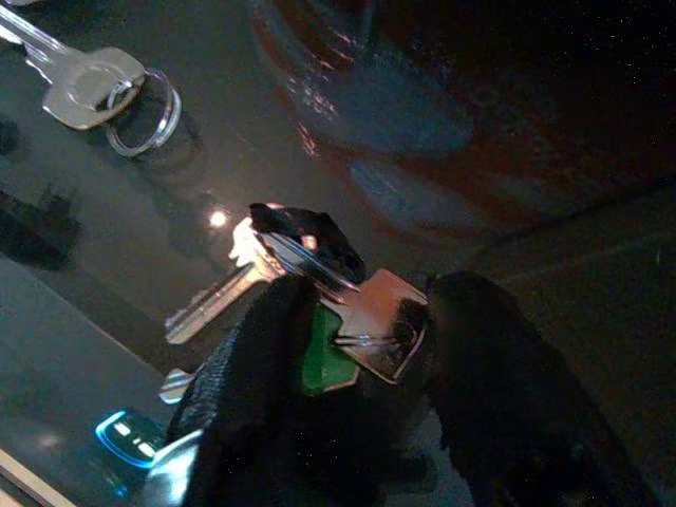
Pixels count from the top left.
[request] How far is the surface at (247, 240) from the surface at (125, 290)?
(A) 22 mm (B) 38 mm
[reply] B
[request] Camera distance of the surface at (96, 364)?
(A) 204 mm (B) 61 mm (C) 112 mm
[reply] C
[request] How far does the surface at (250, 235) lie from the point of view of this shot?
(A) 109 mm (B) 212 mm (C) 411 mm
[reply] A
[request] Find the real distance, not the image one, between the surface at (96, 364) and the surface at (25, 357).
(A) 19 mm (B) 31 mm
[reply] A
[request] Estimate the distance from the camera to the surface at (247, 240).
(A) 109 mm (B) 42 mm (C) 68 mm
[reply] A
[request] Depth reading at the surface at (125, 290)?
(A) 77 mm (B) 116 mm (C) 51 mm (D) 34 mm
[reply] B
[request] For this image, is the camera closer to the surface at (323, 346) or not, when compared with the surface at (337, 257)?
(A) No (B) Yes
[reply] B
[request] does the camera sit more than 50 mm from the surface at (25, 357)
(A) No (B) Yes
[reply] B
